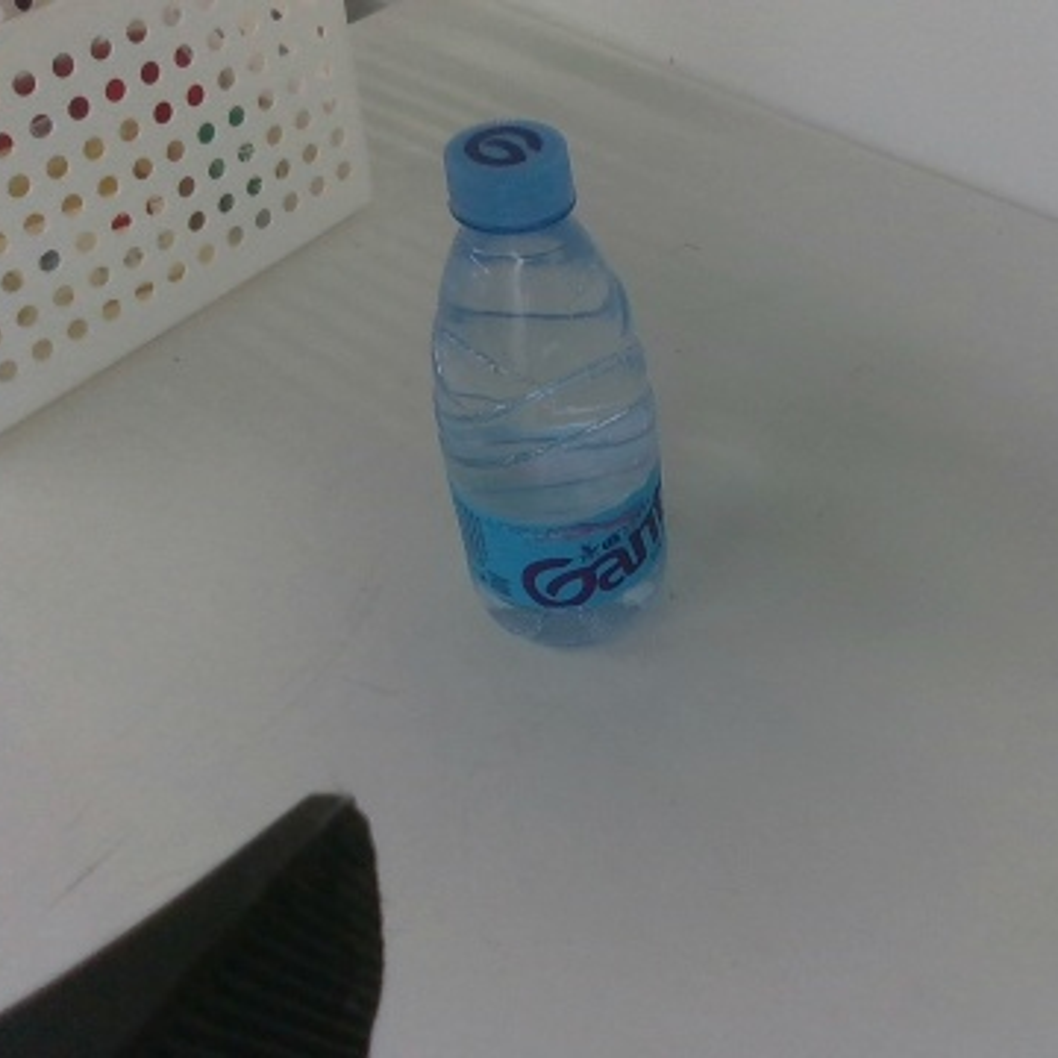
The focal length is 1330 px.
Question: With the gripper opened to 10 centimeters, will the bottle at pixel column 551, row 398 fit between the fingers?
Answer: yes

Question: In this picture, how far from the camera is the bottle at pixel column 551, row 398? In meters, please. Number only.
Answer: 0.355

